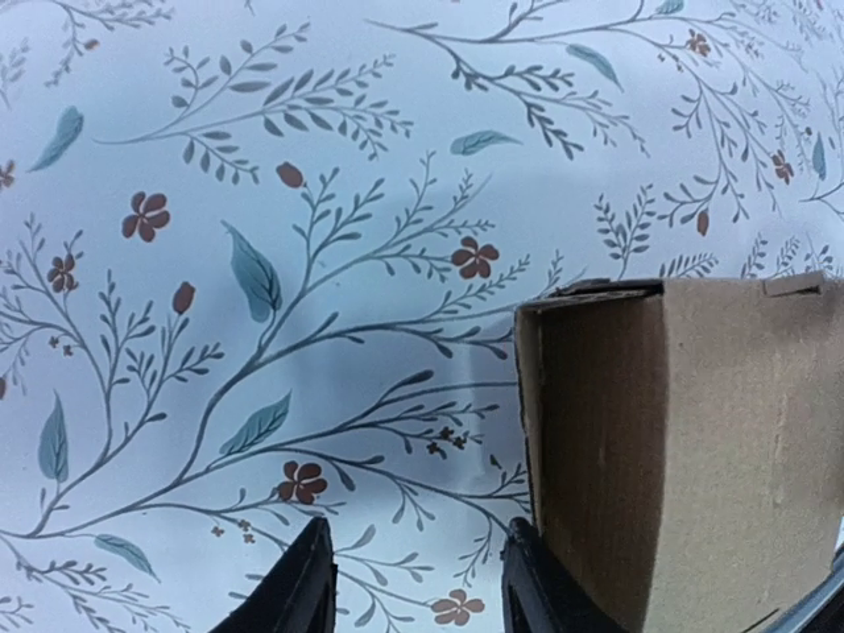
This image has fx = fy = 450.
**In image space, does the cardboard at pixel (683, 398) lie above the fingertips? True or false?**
True

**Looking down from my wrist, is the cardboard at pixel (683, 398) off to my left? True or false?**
False

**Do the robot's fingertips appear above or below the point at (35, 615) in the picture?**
Above

